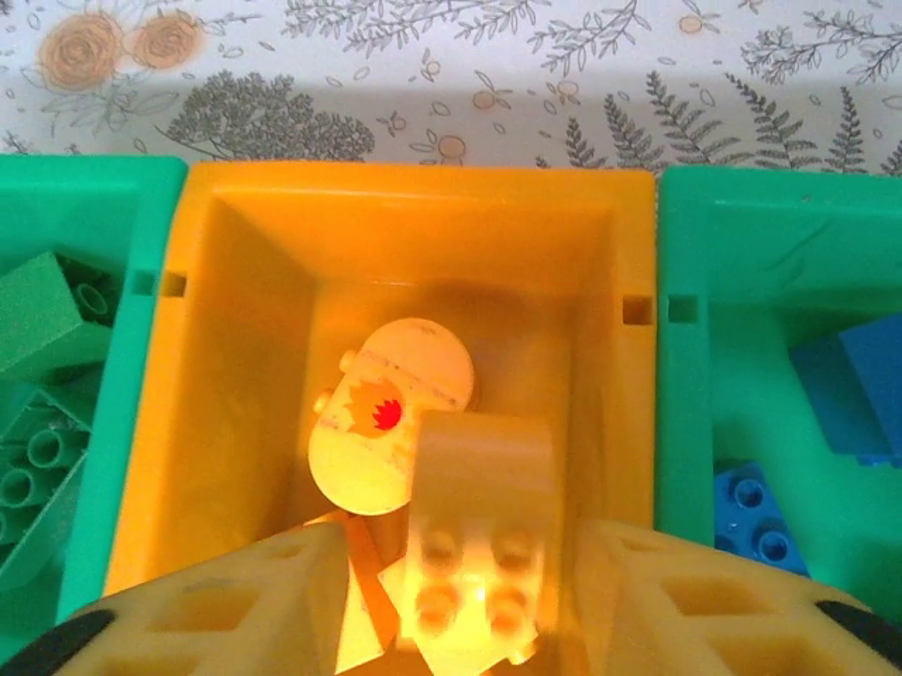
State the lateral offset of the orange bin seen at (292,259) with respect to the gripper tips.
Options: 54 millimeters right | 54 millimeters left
54 millimeters left
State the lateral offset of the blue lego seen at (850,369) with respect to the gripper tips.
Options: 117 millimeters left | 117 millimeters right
117 millimeters right
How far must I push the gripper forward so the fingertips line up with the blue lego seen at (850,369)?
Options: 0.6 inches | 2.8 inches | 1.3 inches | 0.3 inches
2.8 inches
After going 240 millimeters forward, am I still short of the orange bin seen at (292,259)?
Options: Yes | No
No
